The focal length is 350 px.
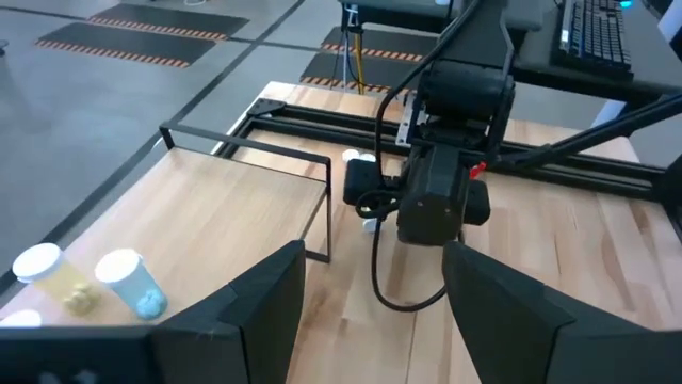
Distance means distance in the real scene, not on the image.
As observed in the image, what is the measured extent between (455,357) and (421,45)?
2.899 meters

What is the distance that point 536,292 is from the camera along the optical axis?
0.230ft

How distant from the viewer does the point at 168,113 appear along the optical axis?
7.086 ft

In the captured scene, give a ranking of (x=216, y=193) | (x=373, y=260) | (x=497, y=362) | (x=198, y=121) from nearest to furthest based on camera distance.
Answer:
1. (x=497, y=362)
2. (x=216, y=193)
3. (x=373, y=260)
4. (x=198, y=121)

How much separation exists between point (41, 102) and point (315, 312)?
273.1 centimetres

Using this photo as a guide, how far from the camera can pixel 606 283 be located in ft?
1.485

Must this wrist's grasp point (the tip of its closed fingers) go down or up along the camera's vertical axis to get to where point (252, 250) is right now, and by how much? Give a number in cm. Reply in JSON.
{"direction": "down", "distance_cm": 3.0}

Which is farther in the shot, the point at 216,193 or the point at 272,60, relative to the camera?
the point at 272,60

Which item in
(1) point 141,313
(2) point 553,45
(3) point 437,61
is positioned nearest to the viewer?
(1) point 141,313

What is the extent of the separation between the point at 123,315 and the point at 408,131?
0.284 metres

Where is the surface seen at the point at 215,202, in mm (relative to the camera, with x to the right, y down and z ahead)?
(-129, 7, 348)

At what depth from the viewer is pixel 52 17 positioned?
3105 millimetres

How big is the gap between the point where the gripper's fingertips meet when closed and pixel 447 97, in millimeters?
229

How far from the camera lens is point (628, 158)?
2.030 feet

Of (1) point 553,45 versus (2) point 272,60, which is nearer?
(1) point 553,45

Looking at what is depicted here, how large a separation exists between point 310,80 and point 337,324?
2278mm

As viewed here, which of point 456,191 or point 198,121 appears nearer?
point 456,191

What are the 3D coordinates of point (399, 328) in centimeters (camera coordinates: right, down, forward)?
(6.5, 15.7, 40.8)

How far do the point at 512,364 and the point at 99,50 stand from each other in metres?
3.498

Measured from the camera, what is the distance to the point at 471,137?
310mm

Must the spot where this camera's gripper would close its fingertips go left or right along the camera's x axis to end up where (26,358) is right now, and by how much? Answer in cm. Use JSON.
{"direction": "left", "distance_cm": 4.3}

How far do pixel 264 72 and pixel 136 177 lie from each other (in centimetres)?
121.9

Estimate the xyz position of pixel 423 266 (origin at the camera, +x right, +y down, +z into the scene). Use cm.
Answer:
(10.8, 9.6, 46.7)

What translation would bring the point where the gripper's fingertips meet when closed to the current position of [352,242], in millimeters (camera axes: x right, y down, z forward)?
(1, 48, 383)

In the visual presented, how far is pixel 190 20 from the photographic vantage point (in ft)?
10.286

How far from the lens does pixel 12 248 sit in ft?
4.793

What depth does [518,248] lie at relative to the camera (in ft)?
1.608
